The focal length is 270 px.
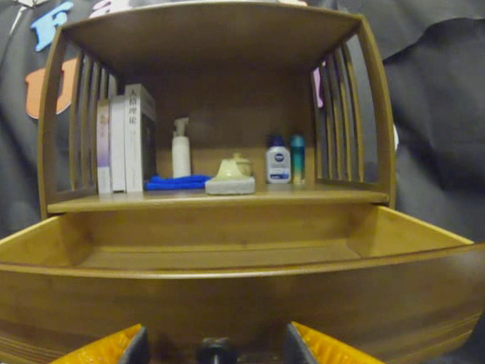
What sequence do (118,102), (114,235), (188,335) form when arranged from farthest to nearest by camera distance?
(118,102), (114,235), (188,335)

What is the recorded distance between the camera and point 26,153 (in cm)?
90.3

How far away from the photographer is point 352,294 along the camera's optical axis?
0.463 feet

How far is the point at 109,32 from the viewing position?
0.421m

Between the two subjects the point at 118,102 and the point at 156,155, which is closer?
the point at 118,102

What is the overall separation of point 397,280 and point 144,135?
585 mm

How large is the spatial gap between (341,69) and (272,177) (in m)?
0.355

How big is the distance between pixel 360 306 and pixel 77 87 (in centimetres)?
60.6

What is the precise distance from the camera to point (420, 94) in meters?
0.748

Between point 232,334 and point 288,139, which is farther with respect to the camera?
point 288,139

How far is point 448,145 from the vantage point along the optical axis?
0.663 meters

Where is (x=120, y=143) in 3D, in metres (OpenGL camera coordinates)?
(-0.258, 0.102, -0.545)

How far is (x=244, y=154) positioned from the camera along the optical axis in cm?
72.8

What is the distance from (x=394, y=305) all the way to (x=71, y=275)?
20.9cm

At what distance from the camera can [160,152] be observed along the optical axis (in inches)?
28.00

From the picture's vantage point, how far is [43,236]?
301 mm

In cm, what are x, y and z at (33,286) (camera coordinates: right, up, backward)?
(-13.3, -7.0, -12.3)

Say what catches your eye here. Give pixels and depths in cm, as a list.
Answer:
- drawer (224,299): 13.4 cm
- white pump bottle (180,149): 67.0 cm
- blue cloth (176,183): 57.2 cm
- wooden cabinet (215,125): 72.2 cm
- countertop (215,199): 38.1 cm
